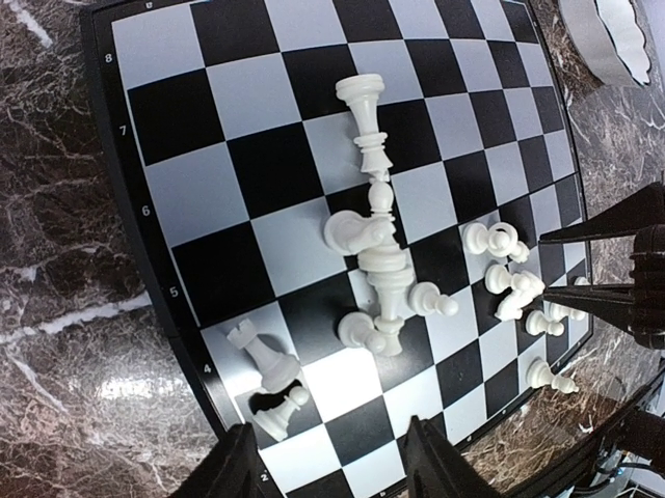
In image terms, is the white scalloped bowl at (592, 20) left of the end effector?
No
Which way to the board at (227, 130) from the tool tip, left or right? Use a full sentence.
In the photo, the board at (227, 130) is found to the left of the gripper.
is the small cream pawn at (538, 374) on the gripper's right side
Yes
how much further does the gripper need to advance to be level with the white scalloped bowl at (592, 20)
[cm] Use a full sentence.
Ignoring sideways offset, the white scalloped bowl at (592, 20) is ahead of the fingertips along the gripper's pointing direction by 19.2 cm.
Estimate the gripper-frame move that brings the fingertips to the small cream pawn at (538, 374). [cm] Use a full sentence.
Using the gripper's own axes, the move from the fingertips to the small cream pawn at (538, 374) is 13.8 cm to the right, 6.6 cm down and 8.4 cm forward.
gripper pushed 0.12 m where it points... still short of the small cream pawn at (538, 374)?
No
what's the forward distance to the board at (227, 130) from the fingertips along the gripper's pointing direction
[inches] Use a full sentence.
The fingertips would come level with the board at (227, 130) after a forward move of 2.8 in.
